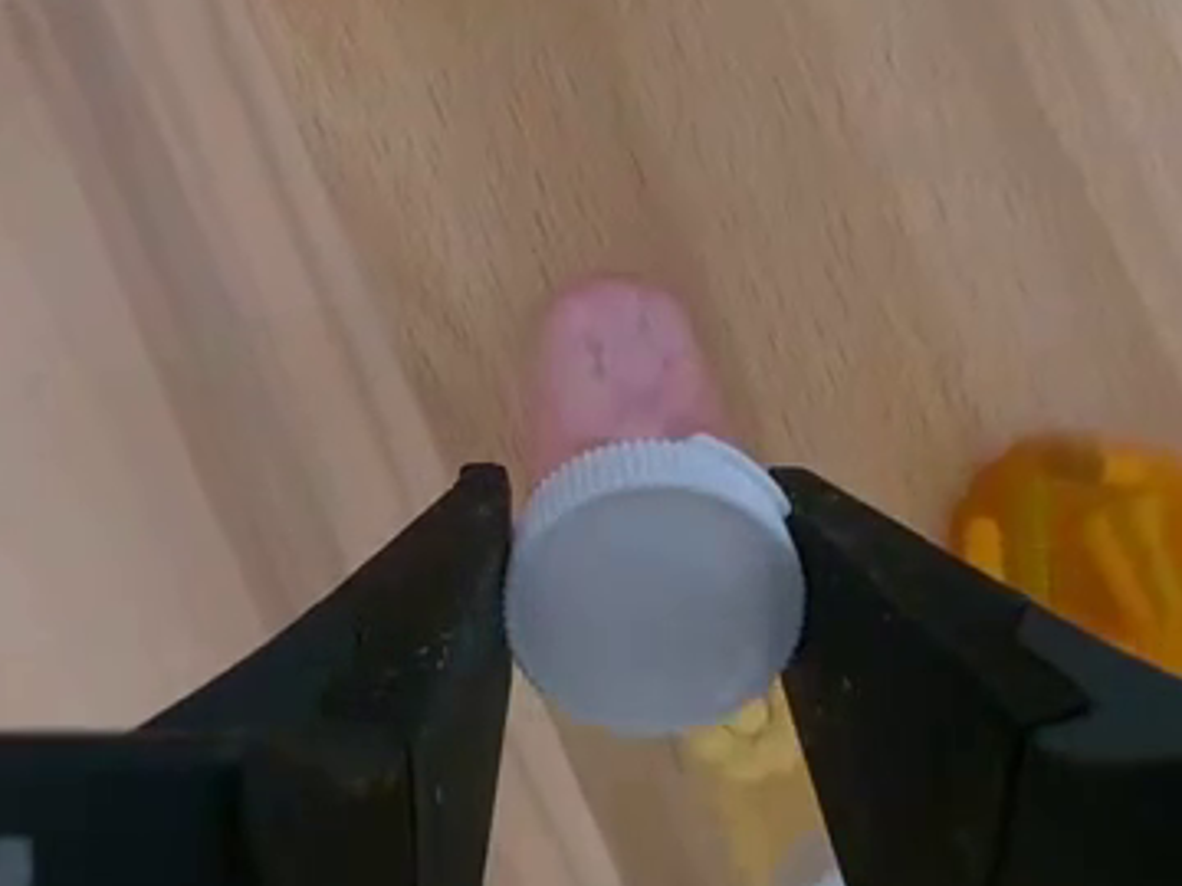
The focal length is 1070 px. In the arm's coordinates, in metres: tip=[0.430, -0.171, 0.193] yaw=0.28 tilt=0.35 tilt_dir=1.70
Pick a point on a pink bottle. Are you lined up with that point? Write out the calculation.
Pink bottle: pixel (609, 362)
Where the gripper would land: (655, 502)
Offset right in the image ≈ -0.001 m
Offset up in the image ≈ 0.012 m
Image right, in the arm's axes = (cos(yaw), sin(yaw)) = (cos(0.28), sin(0.28)) = (0.961, 0.276)
Image up, in the arm's axes = (-sin(yaw), cos(yaw)) = (-0.276, 0.961)
Move = offset right × image right + offset up × image up = -0.001 × (0.961, 0.276) + 0.012 × (-0.276, 0.961) = (-0.004, 0.011) m
New position = tip + move = (0.430, -0.171) + (-0.004, 0.011) = (0.426, -0.160) m
Length of the move = √((-0.004)² + 0.011²) = 0.012 m
Lined up (within 0.02 m)? 0.012 < 0.02, so yes
